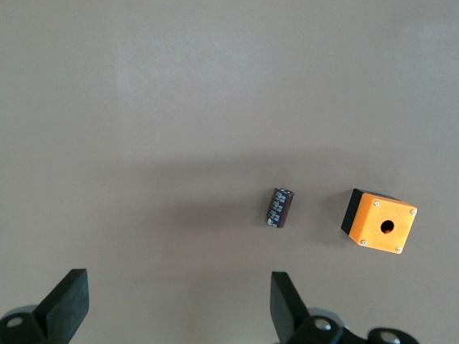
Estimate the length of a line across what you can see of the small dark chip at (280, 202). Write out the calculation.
Real span ≈ 6.5 cm
Endpoints: (273, 226), (285, 189)
Span in the image = √((285 − 273)² + (226 − 189)²) = 39 px
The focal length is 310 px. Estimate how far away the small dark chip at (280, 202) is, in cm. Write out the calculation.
Distance = focal length × real span / span in the image = 310 × 6.5 / 39 = 51.7 cm
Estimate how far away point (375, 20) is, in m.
0.47
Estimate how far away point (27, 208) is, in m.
0.53
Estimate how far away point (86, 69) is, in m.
0.49
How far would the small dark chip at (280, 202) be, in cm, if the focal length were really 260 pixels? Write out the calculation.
Distance = focal length × real span / span in the image = 260 × 6.5 / 39 = 43.3 cm
